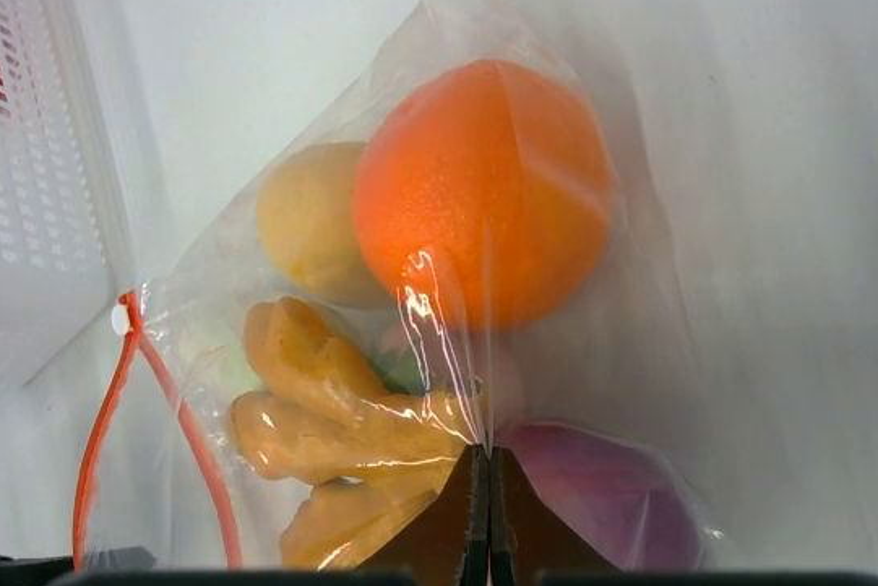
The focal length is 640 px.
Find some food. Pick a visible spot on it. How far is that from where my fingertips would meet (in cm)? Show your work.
Where the fingertips would meet: pixel (489, 461), depth ≈ 14.9 cm
Food: pixel (484, 189), depth ≈ 14.9 cm
Forward = object depth - fingertip depth = 14.9 - 14.9 = 0.0 cm
Right of the fingertips ≈ -0.1 cm
Down from the fingertips ≈ -6.4 cm
Straight-line distance = √(forward² + right² + down²) = √(0.0² + (-0.1)² + (-6.4)²) = 6.4 cm
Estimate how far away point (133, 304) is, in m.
0.386
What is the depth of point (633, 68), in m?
0.200
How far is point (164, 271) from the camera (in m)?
0.367
